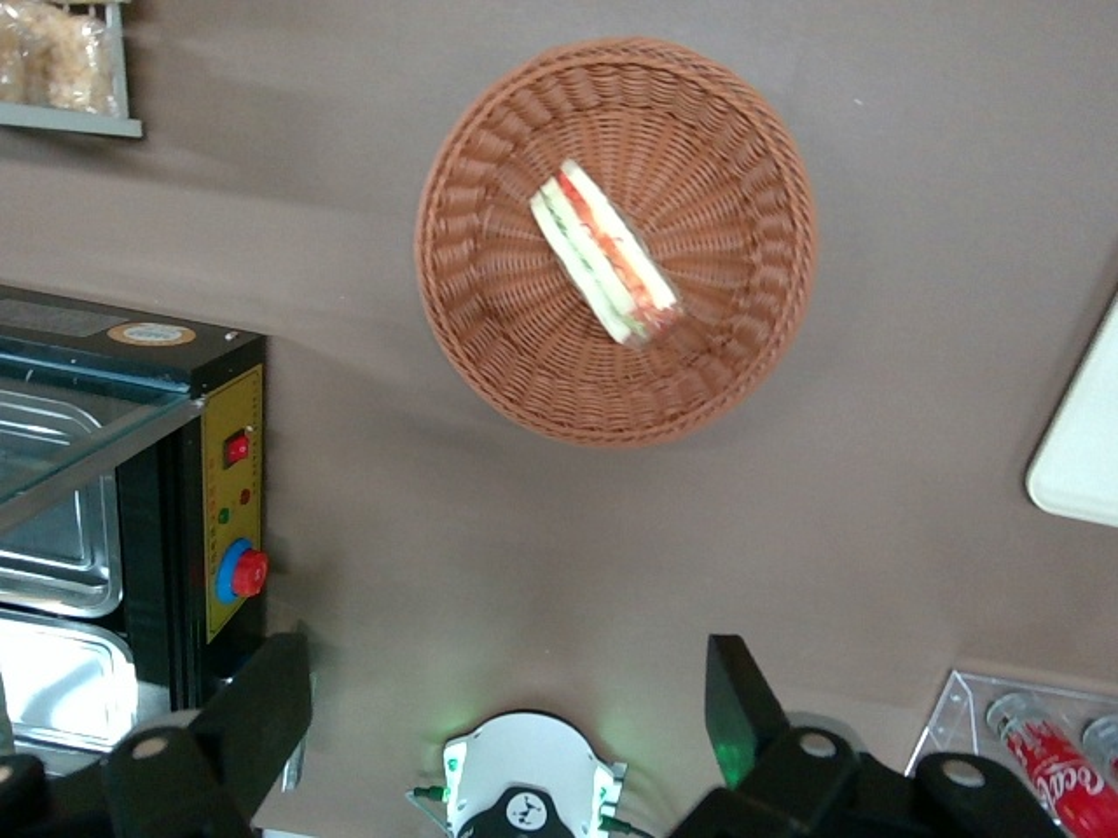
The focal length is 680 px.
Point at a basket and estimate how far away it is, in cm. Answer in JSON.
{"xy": [507, 374], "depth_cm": 55.5}
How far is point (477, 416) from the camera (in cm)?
60.8
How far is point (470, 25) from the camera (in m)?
0.496
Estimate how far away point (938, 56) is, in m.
0.483
